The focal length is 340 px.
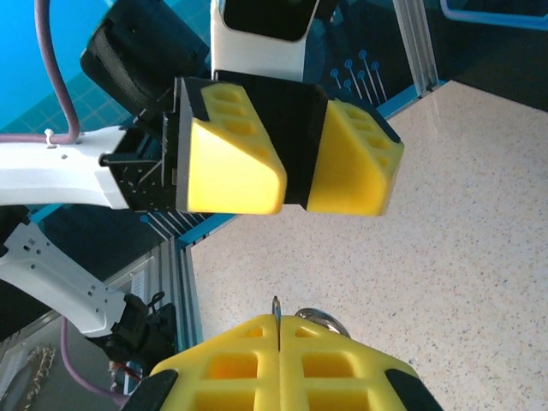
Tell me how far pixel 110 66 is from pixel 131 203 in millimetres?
113

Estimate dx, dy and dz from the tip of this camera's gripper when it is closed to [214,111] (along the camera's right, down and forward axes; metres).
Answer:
(-0.023, -0.069, 0.027)

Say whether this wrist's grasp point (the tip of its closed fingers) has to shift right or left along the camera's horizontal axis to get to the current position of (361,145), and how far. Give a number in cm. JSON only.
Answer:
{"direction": "right", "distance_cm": 3.3}

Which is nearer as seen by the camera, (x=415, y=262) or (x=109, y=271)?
(x=415, y=262)

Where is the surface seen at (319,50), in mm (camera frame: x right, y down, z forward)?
(95, -338, 710)

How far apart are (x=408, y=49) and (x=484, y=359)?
651mm

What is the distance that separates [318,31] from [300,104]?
1.983 ft

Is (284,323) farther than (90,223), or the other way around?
(90,223)

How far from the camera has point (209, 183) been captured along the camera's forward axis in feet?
0.373

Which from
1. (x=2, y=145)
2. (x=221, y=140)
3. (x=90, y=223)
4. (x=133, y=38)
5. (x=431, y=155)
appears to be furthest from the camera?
(x=90, y=223)

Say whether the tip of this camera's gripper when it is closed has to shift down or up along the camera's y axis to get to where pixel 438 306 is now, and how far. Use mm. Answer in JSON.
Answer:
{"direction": "down", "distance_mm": 93}

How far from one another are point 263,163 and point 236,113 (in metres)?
0.034

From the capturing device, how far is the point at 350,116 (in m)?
0.158

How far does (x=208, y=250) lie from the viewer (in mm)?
749

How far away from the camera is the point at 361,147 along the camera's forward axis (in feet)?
0.434

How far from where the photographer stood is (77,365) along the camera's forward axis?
0.699 metres

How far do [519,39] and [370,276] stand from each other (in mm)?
445

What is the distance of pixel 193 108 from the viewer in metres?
0.117

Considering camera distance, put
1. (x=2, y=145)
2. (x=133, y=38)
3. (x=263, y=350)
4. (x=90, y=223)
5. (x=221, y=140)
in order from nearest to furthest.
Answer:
(x=263, y=350) < (x=221, y=140) < (x=133, y=38) < (x=2, y=145) < (x=90, y=223)

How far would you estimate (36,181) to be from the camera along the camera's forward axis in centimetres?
28.1

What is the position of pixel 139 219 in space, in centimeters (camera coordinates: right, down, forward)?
(-32.5, 2.6, 80.4)

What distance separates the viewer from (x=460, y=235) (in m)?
0.484

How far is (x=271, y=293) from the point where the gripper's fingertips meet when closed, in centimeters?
50.1

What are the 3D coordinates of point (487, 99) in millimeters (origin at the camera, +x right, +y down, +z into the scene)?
(412, -212, 643)

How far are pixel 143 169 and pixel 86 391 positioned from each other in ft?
1.918

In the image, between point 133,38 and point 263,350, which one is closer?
point 263,350

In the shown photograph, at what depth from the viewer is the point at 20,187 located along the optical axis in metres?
0.286
